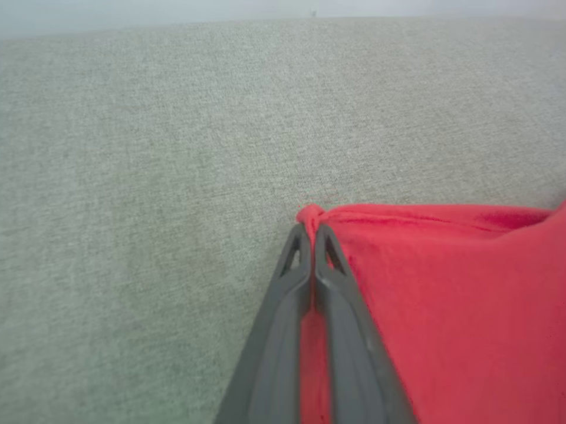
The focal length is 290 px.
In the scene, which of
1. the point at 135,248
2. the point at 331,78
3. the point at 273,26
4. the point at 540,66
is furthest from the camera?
the point at 540,66

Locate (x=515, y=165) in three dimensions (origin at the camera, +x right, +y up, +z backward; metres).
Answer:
(0.143, 0.029, -0.165)

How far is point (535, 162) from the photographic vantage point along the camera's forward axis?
0.169 metres

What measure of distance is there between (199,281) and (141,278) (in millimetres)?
22

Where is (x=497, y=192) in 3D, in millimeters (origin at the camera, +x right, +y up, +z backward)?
(120, 11, -152)

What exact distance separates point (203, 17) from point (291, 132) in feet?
0.861

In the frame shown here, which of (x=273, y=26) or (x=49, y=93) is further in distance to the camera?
(x=273, y=26)

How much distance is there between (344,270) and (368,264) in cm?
3.6

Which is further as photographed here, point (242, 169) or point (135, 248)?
point (242, 169)

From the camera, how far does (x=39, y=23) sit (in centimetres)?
29.4

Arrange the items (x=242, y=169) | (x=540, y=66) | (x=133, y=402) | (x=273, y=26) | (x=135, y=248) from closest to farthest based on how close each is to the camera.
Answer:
1. (x=133, y=402)
2. (x=135, y=248)
3. (x=242, y=169)
4. (x=273, y=26)
5. (x=540, y=66)

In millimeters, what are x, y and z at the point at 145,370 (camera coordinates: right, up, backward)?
(-46, -53, -99)

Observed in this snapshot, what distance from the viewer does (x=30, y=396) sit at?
93 mm

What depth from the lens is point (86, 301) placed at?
0.107 m

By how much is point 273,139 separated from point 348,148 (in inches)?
1.61

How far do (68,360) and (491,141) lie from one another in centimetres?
23.8

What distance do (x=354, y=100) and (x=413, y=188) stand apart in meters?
0.069

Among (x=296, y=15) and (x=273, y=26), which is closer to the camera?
(x=273, y=26)

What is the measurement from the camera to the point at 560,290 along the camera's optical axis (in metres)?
0.109

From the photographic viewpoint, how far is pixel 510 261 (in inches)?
4.50

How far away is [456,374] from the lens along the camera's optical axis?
0.097 meters

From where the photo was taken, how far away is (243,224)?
12.6 cm

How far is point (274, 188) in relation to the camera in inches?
5.38
